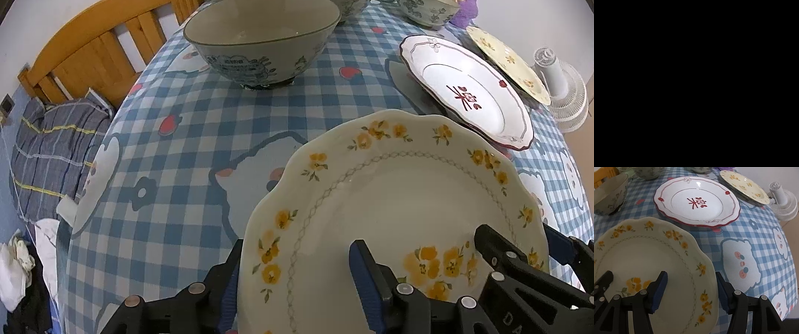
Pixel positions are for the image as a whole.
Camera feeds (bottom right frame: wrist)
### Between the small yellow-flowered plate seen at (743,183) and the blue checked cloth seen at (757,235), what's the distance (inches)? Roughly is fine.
Around 10 in.

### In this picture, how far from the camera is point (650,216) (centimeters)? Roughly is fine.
17 cm, roughly.

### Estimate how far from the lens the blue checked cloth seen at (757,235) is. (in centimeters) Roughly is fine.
About 19 cm.

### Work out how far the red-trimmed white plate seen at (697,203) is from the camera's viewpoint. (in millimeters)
Maybe 189 mm.

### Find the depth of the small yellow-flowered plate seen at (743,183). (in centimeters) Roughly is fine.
It's roughly 29 cm from the lens.

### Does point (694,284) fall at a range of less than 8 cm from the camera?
No

